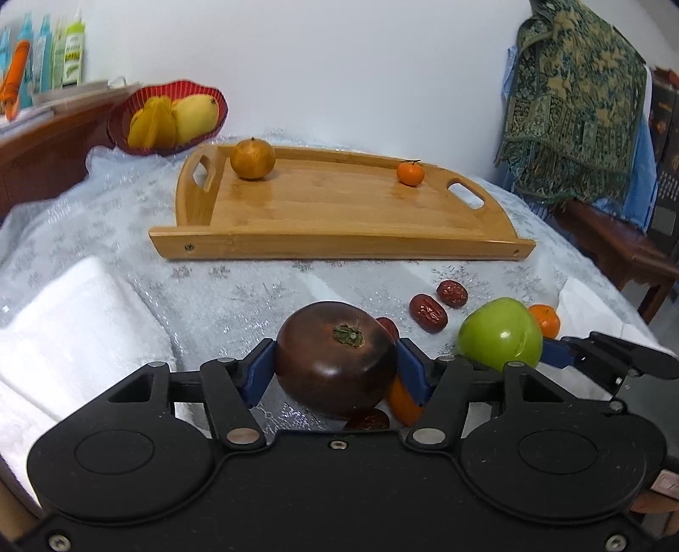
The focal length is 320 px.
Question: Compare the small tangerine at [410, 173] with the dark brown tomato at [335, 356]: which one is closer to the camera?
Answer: dark brown tomato

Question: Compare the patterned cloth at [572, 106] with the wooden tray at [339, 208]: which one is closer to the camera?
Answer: wooden tray

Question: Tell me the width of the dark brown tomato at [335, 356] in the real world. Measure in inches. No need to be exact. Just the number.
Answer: 2

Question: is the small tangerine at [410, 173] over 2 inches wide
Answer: no

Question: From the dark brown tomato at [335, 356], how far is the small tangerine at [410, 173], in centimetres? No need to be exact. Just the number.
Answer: 34

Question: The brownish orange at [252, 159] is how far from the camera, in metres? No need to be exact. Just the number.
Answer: 0.32

